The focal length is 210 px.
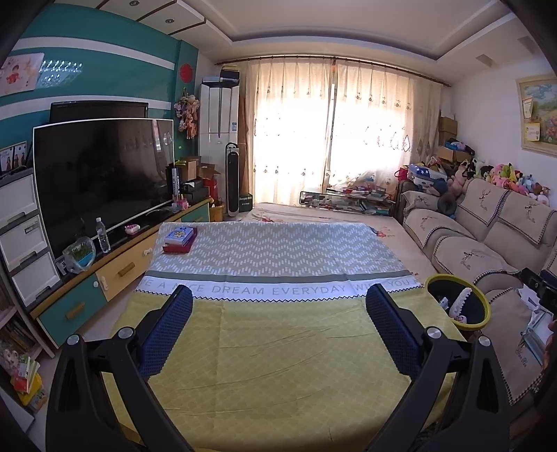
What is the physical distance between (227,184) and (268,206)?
0.599m

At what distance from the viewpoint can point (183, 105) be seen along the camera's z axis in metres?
2.053

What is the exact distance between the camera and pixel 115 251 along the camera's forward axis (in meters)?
1.126

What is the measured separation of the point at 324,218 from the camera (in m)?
2.335

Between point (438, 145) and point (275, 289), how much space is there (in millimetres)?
3334

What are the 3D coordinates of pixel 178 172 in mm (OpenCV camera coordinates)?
(-1015, -595, 2007)

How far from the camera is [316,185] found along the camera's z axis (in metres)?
2.988

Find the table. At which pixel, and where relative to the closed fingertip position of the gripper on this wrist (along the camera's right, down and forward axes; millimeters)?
(278, 348), offset (3, 131, 136)

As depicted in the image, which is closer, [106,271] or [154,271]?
[154,271]

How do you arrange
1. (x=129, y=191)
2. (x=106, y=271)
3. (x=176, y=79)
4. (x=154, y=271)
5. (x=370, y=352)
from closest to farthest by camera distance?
(x=370, y=352) < (x=154, y=271) < (x=106, y=271) < (x=129, y=191) < (x=176, y=79)

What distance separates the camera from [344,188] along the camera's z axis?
285.8 centimetres

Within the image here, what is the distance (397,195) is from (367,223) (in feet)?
2.510

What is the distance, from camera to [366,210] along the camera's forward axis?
2.558 m

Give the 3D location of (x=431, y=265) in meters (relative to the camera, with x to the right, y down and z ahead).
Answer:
(1.272, 0.292, 1.405)

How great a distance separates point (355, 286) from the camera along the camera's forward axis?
0.401m

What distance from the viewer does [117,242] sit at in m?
1.201

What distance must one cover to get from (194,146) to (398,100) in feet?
9.483

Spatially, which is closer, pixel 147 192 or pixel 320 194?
pixel 147 192
